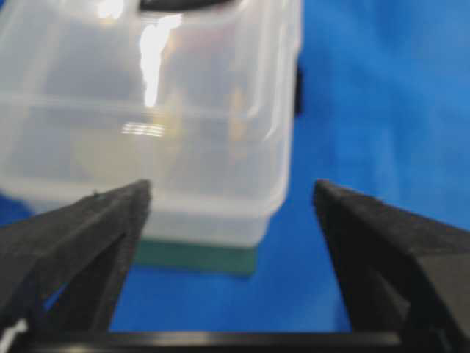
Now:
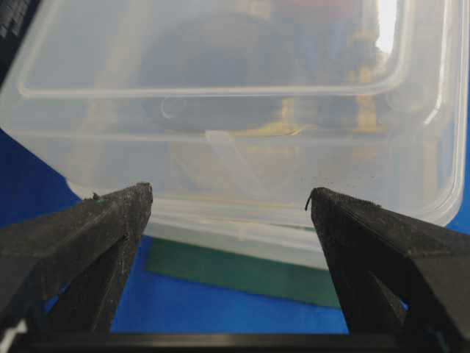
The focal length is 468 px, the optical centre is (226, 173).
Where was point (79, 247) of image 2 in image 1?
on the gripper
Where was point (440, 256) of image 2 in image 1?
on the gripper
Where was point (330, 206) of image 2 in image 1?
on the gripper
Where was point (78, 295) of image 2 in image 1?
on the gripper
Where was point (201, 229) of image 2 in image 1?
hidden
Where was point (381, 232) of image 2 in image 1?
on the gripper
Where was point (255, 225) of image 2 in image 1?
hidden
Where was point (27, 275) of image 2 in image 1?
on the gripper
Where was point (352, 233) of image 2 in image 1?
on the gripper
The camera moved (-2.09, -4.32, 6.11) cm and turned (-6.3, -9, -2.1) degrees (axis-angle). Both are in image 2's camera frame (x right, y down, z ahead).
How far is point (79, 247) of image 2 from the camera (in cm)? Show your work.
Same point in image 1: it moves with the camera, so can't triangulate
Depth by eye ≈ 10.6 cm
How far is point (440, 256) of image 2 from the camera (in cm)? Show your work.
Same point in image 1: it moves with the camera, so can't triangulate
Depth by eye ≈ 9.2 cm
